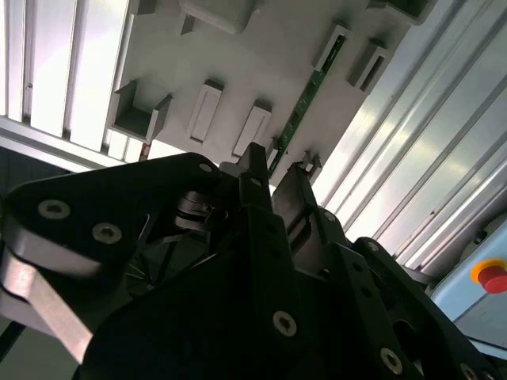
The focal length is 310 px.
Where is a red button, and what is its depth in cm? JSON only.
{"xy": [492, 279], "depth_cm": 31.9}
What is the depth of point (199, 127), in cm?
29.0
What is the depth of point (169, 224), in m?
0.104
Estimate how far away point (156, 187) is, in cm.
9.0
